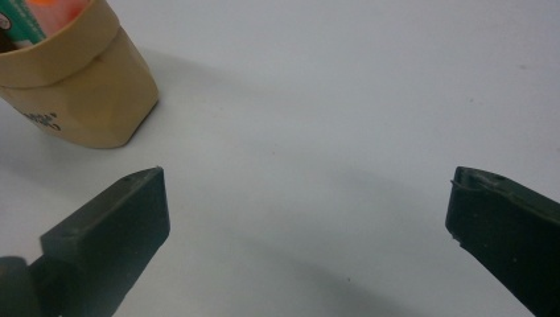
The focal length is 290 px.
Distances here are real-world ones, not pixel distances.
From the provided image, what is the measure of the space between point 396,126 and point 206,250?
13.2cm

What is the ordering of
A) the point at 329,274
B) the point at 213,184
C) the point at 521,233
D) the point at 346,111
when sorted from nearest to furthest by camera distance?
1. the point at 521,233
2. the point at 329,274
3. the point at 213,184
4. the point at 346,111

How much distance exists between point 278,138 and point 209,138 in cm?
4.4

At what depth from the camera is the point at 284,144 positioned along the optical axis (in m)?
0.17

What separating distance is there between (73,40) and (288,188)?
0.12 m

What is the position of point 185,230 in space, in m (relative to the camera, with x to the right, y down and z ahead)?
(-0.050, 0.039, 0.152)

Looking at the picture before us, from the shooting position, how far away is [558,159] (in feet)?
0.52

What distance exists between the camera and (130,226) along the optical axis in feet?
0.23

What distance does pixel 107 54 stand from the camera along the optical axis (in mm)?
146

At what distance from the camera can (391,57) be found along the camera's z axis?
8.22 inches

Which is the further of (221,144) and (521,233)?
(221,144)

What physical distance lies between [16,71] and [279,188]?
0.435 feet

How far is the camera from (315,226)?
0.15m

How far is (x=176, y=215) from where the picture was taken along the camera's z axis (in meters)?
0.16

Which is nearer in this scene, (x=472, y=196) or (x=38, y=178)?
(x=472, y=196)

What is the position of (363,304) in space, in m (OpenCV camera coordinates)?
(0.038, 0.066, 0.128)

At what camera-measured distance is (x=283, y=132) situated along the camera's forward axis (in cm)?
18.0

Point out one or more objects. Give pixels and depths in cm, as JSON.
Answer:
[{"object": "pouch", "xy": [79, 85], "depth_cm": 14.1}]
